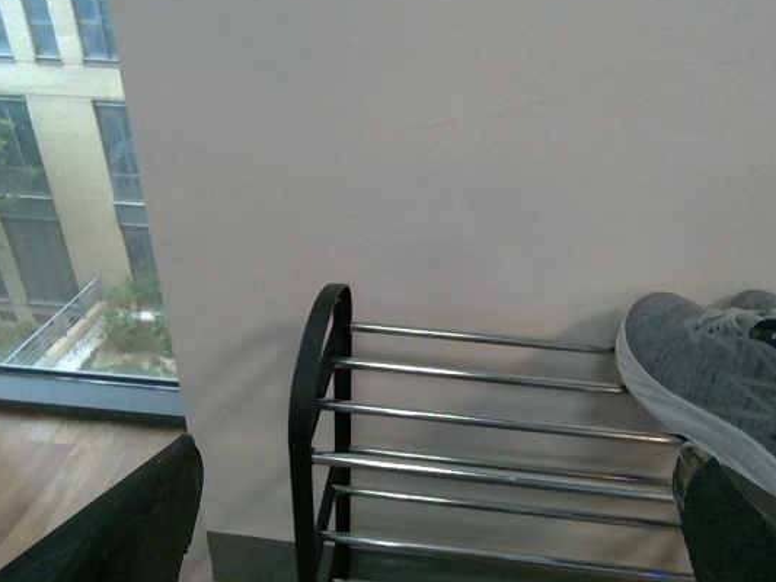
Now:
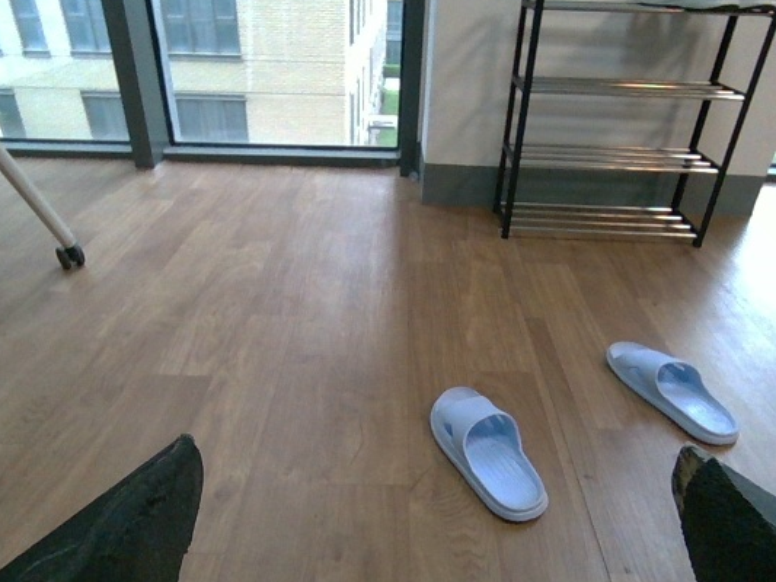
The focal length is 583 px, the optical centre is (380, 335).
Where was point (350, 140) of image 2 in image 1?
hidden
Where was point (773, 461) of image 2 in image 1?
hidden
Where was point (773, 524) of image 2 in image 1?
on the gripper
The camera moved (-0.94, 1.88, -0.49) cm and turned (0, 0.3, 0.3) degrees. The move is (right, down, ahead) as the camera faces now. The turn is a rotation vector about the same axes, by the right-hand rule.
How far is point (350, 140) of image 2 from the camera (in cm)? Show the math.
Match in image 1: hidden, so can't triangulate
Estimated depth ≈ 194.6 cm
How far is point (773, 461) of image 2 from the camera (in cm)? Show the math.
Match in image 1: hidden, so can't triangulate
Estimated depth ≈ 80.4 cm
